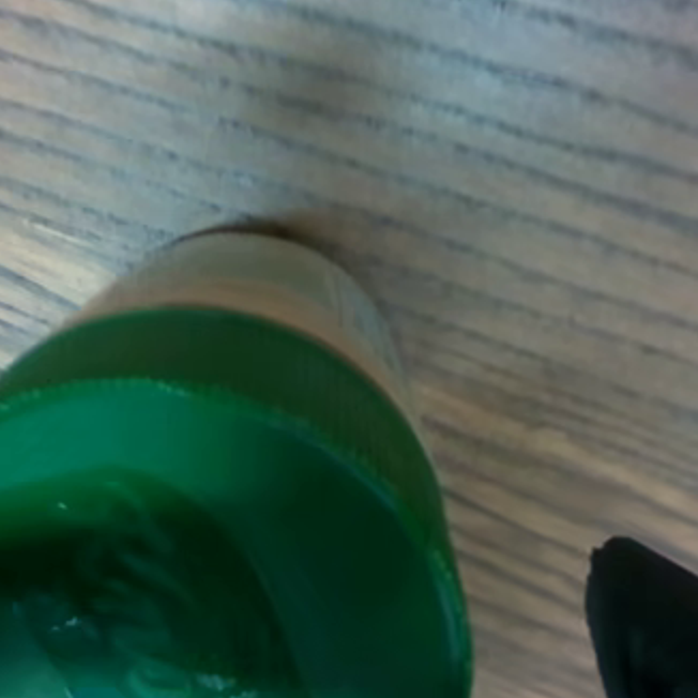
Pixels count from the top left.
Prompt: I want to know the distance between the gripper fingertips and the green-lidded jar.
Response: 3.4 cm

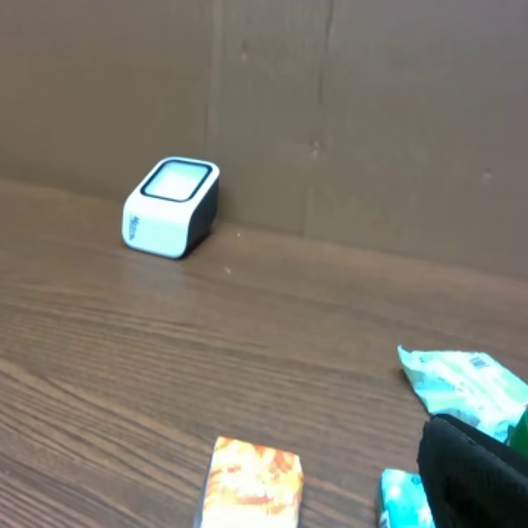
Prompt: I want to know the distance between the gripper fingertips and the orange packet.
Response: 19.7 cm

